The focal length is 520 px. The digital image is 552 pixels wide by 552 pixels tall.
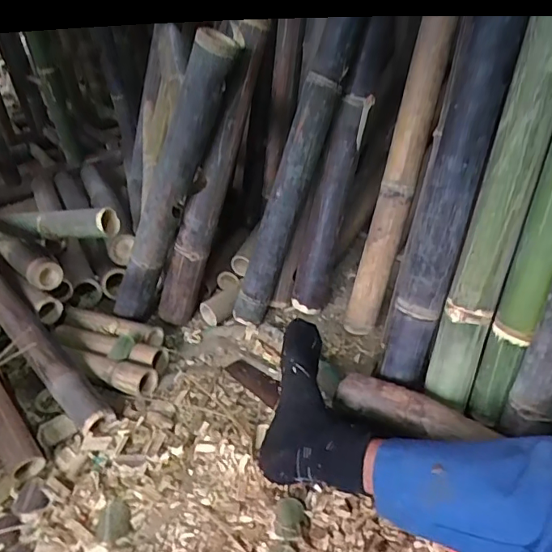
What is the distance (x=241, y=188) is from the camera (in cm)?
135.6

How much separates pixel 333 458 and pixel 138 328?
0.507 m

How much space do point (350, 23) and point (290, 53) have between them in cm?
39.6

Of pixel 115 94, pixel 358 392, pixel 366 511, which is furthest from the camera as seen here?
pixel 115 94

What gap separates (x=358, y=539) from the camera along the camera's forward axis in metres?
0.643

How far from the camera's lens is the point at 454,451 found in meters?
0.582

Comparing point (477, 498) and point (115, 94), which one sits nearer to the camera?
point (477, 498)

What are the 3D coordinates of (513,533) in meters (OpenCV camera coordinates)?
(0.231, 0.251, 0.501)

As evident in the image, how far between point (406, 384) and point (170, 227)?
0.504 meters

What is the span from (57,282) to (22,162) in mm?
1517

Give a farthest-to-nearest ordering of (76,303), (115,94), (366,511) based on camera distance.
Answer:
1. (115,94)
2. (76,303)
3. (366,511)

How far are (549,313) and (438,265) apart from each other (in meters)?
0.171

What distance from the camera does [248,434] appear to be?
786mm

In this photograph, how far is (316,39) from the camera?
2.895 ft

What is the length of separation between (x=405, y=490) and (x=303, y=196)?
1.807 feet

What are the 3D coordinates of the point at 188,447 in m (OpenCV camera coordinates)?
(-0.133, 0.263, 0.791)

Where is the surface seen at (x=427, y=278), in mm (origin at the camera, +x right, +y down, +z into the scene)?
(226, 4, 767)

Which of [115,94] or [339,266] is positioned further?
[115,94]

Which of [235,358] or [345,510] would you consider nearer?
[345,510]

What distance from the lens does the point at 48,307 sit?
1.043 metres

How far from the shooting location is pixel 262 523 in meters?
0.679

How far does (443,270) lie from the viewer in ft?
2.508

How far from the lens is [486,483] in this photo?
0.529 m
